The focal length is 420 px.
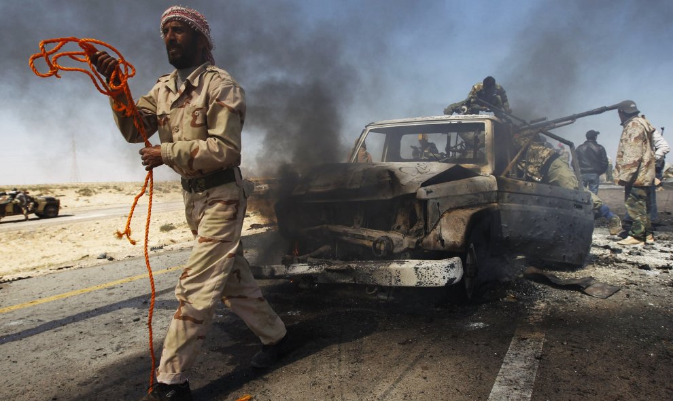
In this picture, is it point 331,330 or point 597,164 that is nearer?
point 331,330

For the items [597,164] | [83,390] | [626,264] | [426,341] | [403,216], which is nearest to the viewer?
[83,390]

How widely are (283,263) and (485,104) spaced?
6097 millimetres

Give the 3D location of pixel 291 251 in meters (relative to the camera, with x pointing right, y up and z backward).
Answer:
(-0.43, -0.48, -3.99)

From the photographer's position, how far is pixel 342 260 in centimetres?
341

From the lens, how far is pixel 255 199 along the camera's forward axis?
4.10 meters

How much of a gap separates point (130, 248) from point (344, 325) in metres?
6.17

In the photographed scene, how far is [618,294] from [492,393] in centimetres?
263

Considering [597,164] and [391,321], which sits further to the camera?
[597,164]

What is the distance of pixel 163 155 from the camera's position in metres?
2.17

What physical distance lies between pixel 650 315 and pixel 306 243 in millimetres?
2879

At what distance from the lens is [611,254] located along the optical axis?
5828mm

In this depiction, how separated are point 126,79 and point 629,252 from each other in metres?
6.54

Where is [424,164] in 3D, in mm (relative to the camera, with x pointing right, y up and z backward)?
(799, 327, -3834)

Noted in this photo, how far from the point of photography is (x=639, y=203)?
253 inches

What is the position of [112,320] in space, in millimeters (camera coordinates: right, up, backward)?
(-1882, -1011, -3547)

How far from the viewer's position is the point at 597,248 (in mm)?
6285

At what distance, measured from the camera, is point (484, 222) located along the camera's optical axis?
3641mm

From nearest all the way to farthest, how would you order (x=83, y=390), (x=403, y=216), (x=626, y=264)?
(x=83, y=390)
(x=403, y=216)
(x=626, y=264)

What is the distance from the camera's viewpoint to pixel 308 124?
6.06 meters

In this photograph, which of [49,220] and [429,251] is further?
[49,220]

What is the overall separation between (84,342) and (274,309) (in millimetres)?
1427

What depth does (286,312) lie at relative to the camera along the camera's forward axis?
355 centimetres
